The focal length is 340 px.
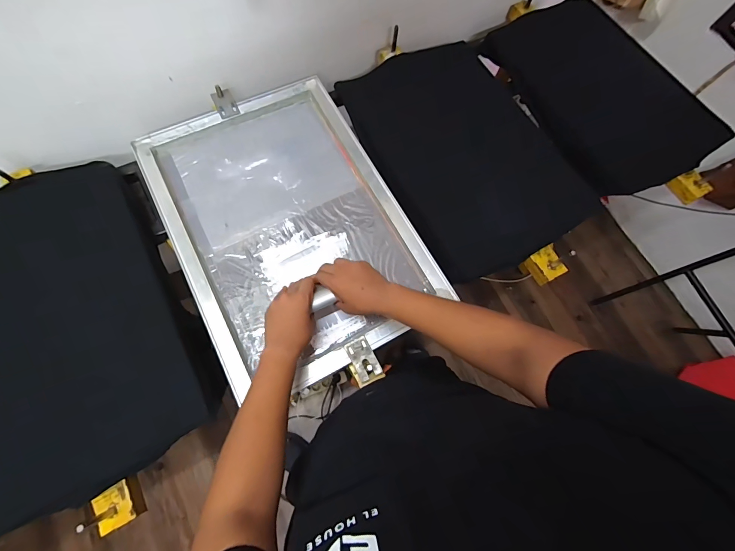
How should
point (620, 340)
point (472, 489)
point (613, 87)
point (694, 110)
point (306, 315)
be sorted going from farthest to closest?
point (620, 340), point (613, 87), point (694, 110), point (306, 315), point (472, 489)

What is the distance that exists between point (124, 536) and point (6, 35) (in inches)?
61.03

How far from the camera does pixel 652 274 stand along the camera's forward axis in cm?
177.7

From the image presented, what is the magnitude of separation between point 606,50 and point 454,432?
1205 millimetres

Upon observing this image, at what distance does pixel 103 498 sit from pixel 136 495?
0.157 ft

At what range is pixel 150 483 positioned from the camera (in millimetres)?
1305

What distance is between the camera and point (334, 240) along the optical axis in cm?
74.6

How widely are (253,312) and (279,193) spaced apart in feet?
0.911

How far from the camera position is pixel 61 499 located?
58.8 cm

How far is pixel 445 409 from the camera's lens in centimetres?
44.1

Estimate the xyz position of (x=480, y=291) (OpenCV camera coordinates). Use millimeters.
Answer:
(518, 74, 1557)

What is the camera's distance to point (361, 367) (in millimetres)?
643

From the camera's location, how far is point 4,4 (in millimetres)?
649

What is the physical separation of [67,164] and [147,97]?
265 millimetres

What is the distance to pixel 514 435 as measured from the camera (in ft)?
1.322

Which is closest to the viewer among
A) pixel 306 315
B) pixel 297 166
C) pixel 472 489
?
pixel 472 489

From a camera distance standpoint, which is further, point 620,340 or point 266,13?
point 620,340

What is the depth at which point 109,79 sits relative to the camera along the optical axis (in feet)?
2.560

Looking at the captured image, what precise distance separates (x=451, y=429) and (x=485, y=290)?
4.116ft

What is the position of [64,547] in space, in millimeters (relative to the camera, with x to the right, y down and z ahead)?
(-1097, 988, 1231)

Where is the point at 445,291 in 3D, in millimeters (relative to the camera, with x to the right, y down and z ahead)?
(161, 34, 704)

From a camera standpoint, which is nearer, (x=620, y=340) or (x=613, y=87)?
(x=613, y=87)

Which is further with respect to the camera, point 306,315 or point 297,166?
point 297,166
